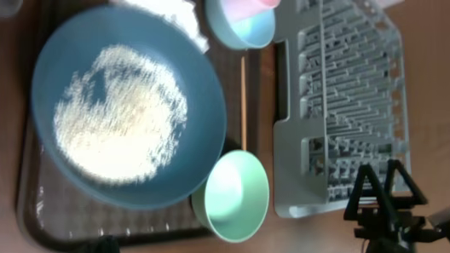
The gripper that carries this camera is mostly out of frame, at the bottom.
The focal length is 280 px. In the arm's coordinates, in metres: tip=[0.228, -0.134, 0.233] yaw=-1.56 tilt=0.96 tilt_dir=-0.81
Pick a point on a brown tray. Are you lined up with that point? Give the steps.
Brown tray: pixel (64, 218)
Spot straight below the gripper: (60, 211)
Error right in the image ≈ 0.004 m
Error up in the image ≈ -0.007 m
Image right, in the arm's axes = (cos(yaw), sin(yaw)) = (cos(-1.56), sin(-1.56)) = (0.011, -1.000)
Image up, in the arm's axes = (-sin(yaw), cos(yaw)) = (1.000, 0.011)
Move = error right · image right + error up · image up = 0.004 · (0.011, -1.000) + (-0.007) · (1.000, 0.011) = (-0.007, -0.004) m
Goal = tip + move = (0.228, -0.134) + (-0.007, -0.004) = (0.221, -0.138) m
Length of the move = √((-0.007)² + (-0.004)²) = 0.008 m
Lined up (within 0.02 m)? 0.008 < 0.02, so yes
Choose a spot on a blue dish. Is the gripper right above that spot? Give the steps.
Blue dish: pixel (107, 25)
Spot straight below the gripper: (60, 211)
Error right in the image ≈ 0.018 m
Error up in the image ≈ 0.184 m
Image right, in the arm's axes = (cos(yaw), sin(yaw)) = (cos(-1.56), sin(-1.56)) = (0.011, -1.000)
Image up, in the arm's axes = (-sin(yaw), cos(yaw)) = (1.000, 0.011)
Move = error right · image right + error up · image up = 0.018 · (0.011, -1.000) + 0.184 · (1.000, 0.011) = (0.184, -0.016) m
Goal = tip + move = (0.228, -0.134) + (0.184, -0.016) = (0.412, -0.150) m
Length of the move = √(0.184² + (-0.016)²) = 0.185 m
Lined up (within 0.02 m)? 0.185 ≥ 0.02, so no
